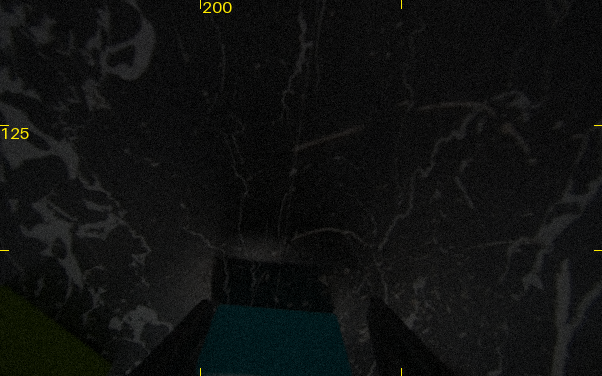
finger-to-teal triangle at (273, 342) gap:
1.6 centimeters
